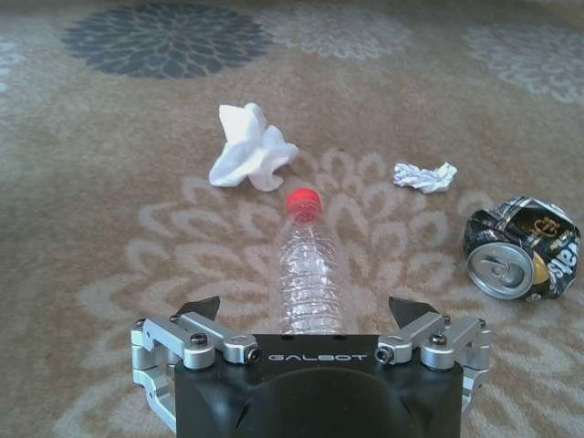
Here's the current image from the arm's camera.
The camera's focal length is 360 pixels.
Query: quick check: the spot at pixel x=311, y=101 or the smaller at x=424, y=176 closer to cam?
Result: the smaller at x=424, y=176
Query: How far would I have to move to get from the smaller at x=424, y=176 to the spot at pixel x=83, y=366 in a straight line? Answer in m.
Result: 0.369 meters
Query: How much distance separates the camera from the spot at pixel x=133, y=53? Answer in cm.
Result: 60.7 centimeters
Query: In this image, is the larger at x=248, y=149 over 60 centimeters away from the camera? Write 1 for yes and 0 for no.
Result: 0
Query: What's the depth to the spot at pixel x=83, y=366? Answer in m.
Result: 0.253 meters
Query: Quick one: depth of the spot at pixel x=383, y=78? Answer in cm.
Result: 60.7 centimeters
